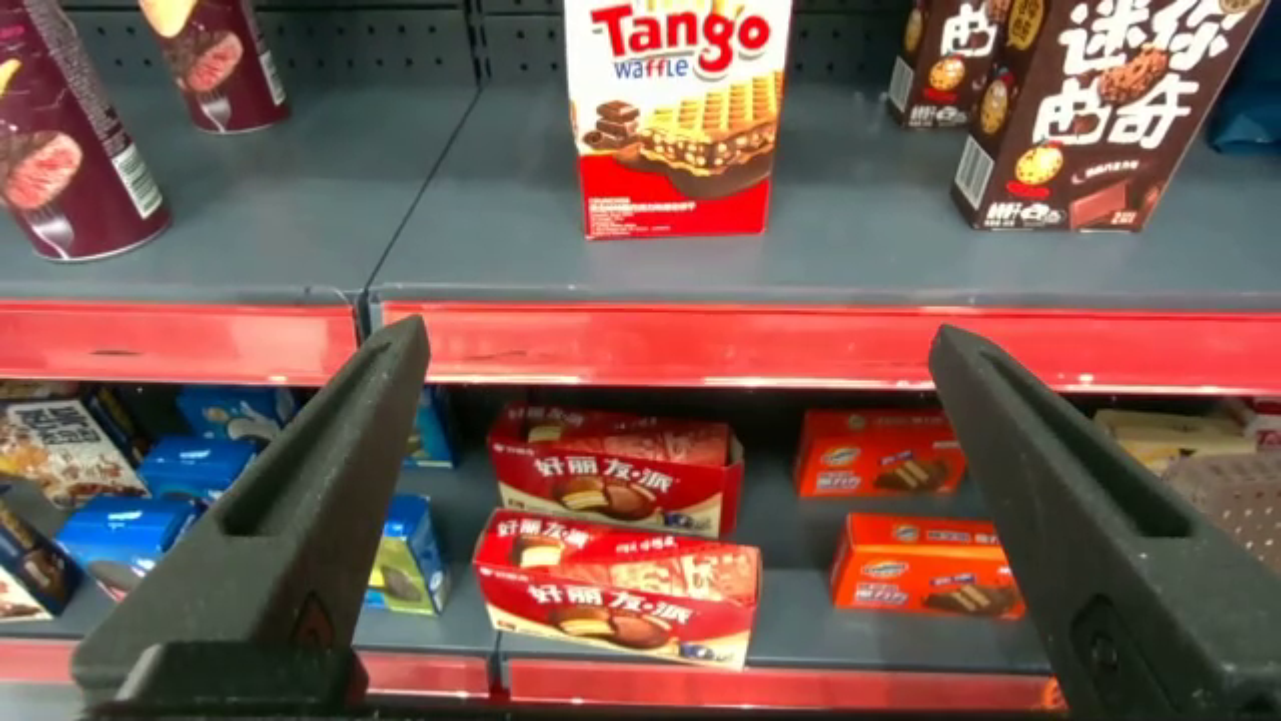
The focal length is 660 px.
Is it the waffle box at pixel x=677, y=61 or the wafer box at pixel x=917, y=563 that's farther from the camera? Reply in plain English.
The wafer box is farther.
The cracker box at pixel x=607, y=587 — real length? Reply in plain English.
Approximately 9.5 in.
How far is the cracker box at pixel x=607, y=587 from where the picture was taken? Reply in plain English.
I'd estimate 21.6 in.
